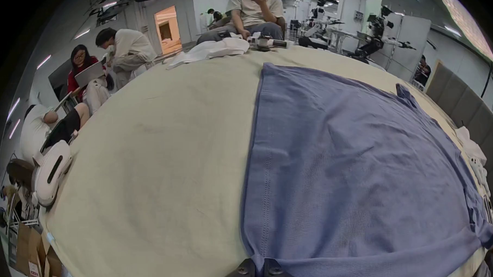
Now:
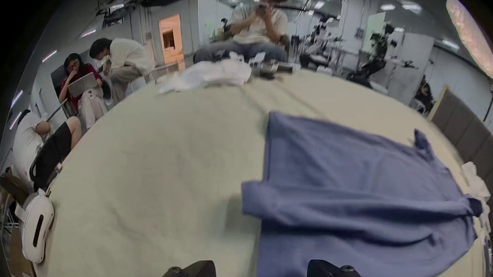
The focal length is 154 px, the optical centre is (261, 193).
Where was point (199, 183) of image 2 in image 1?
[212, 97]
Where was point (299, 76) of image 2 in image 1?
[293, 49]
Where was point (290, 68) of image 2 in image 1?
[284, 44]
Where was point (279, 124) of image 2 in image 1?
[270, 68]
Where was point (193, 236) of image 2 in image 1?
[207, 117]
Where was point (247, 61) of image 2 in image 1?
[245, 38]
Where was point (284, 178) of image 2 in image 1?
[273, 90]
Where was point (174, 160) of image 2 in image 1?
[192, 91]
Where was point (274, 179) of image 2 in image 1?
[266, 91]
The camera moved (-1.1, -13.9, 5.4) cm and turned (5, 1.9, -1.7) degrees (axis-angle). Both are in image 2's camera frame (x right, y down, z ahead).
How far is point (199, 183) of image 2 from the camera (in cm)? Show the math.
Same point in image 1: (212, 97)
Lens distortion: too large to triangulate
Depth: about 18.5 cm
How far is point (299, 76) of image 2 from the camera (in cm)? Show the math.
Same point in image 1: (293, 49)
Lens distortion: too large to triangulate
Depth: about 52.8 cm
